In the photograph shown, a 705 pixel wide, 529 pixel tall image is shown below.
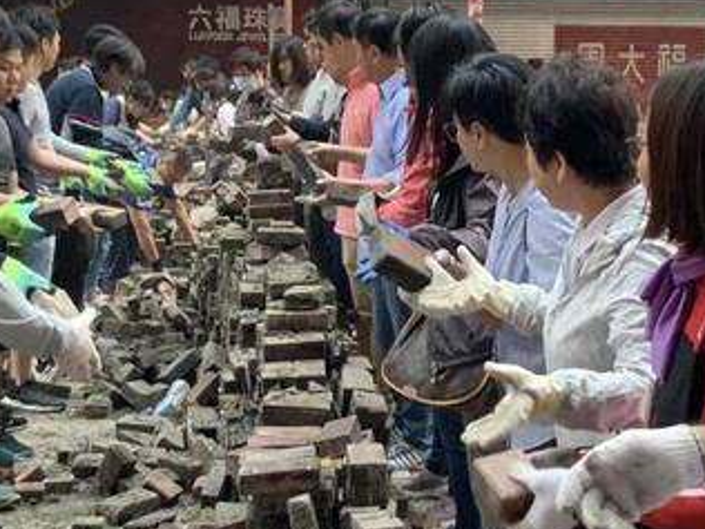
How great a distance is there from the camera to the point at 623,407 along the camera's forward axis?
8.13 feet

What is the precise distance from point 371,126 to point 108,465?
2042 millimetres

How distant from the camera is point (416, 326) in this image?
3910mm

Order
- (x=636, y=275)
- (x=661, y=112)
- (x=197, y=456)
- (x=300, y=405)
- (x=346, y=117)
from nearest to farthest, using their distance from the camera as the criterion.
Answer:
(x=661, y=112) → (x=636, y=275) → (x=300, y=405) → (x=197, y=456) → (x=346, y=117)

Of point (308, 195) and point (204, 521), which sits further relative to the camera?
point (308, 195)

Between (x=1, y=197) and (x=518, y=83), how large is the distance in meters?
3.04

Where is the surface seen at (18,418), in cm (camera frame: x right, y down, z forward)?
(-180, 84, 730)

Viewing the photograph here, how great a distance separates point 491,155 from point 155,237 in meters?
8.04

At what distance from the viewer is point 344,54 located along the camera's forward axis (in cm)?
687

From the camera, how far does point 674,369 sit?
216 cm

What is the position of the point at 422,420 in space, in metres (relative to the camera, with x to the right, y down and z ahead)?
(0.32, 0.70, 5.90)

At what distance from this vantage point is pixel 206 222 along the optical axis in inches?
400

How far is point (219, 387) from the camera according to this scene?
247 inches

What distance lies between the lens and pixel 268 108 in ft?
30.4

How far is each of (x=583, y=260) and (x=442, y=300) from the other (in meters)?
0.66

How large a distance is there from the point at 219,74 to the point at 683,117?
12.7 m

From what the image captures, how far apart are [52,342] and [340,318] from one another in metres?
3.42

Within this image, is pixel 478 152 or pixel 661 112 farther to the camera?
pixel 478 152

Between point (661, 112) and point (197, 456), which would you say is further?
point (197, 456)

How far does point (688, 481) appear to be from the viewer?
1858mm

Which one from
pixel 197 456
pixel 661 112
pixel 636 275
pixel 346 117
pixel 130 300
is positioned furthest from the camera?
pixel 130 300

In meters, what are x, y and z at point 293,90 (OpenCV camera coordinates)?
(-0.42, -1.26, 9.71)

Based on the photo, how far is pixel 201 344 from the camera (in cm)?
834
